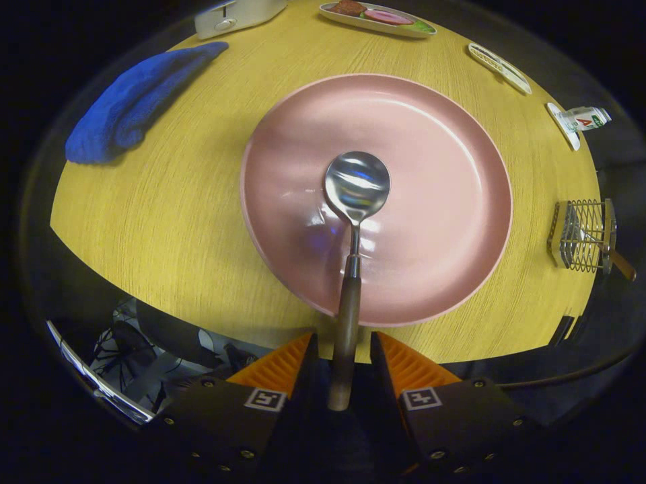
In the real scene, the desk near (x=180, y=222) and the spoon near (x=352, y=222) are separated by 13 cm, point to point.
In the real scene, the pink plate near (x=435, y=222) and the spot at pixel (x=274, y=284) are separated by 13 cm, point to point.
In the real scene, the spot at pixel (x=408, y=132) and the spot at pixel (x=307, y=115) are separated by 8 cm, point to point.
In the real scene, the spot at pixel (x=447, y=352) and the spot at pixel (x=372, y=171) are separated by 21 cm, point to point.
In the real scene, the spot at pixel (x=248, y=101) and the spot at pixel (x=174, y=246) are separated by 15 cm, point to point.
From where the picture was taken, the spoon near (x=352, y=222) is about 14 cm away.
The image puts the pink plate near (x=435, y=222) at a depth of 15 cm.
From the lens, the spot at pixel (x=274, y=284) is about 15 cm away.
